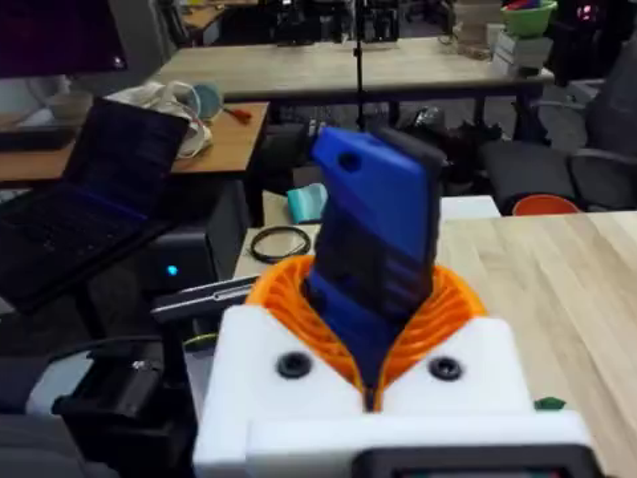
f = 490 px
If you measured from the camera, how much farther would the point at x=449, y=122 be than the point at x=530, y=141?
0.91 m
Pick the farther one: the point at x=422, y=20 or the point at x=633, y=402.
the point at x=422, y=20
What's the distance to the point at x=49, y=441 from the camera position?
0.37 m
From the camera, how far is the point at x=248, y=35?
3.49 m
